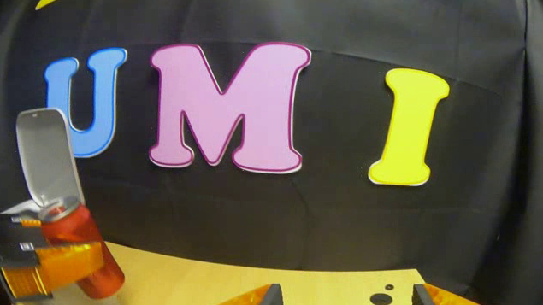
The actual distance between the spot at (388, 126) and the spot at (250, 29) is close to forty-three centimetres.
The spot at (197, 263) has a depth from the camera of seventy-three centimetres.
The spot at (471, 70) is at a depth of fifty-eight centimetres.
